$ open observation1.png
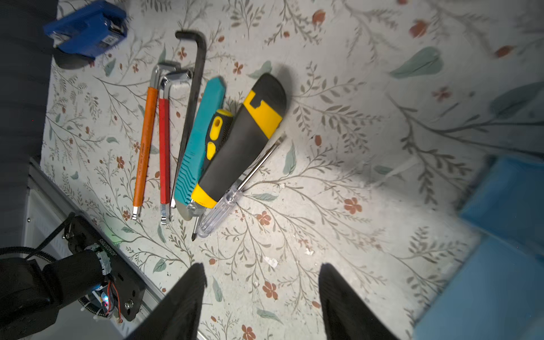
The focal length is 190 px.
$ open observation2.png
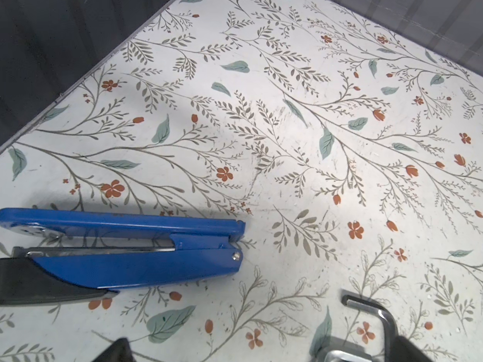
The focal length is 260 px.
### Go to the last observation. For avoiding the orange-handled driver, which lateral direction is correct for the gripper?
left

